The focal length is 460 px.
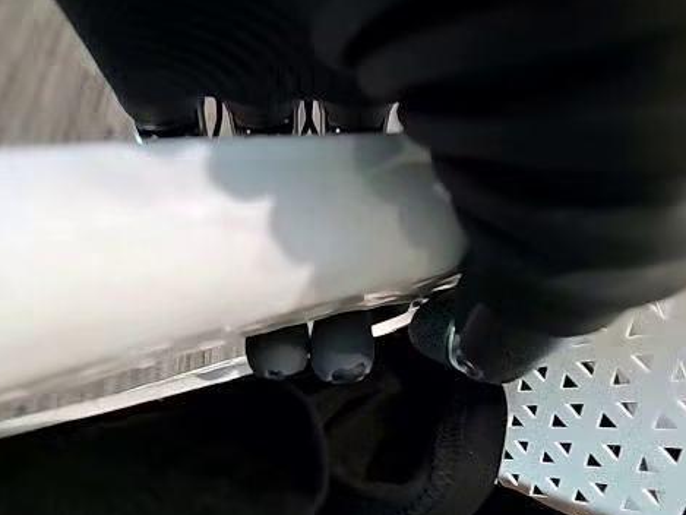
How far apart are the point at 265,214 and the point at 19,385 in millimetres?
45

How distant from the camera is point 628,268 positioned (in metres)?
0.065

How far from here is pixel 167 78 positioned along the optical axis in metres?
0.074

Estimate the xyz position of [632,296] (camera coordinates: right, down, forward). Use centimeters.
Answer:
(4.3, 0.6, 7.1)

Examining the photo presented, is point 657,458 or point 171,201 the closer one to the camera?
point 171,201

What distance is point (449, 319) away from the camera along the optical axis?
110 mm

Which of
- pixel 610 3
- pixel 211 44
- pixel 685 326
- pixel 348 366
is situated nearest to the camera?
pixel 610 3

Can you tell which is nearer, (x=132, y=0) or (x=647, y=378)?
(x=132, y=0)

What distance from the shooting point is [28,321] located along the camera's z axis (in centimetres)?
6.0

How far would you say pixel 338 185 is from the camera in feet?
0.272

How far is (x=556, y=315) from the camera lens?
3.06 inches

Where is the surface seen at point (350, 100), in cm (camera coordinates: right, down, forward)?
(0.1, -2.7, 8.3)

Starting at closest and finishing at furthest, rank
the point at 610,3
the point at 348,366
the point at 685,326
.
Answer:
the point at 610,3 < the point at 348,366 < the point at 685,326

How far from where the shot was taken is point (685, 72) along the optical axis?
0.157 ft

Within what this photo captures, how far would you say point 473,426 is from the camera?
163 millimetres

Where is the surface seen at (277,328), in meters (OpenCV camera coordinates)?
(-0.014, 0.016, 0.098)

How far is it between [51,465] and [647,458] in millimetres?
190

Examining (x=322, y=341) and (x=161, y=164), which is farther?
(x=322, y=341)

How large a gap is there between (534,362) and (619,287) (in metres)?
0.031

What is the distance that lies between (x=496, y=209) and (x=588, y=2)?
2.7 cm

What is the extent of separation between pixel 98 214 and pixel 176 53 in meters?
0.025

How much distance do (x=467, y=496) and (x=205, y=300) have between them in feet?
0.414

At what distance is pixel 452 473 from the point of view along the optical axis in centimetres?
15.1
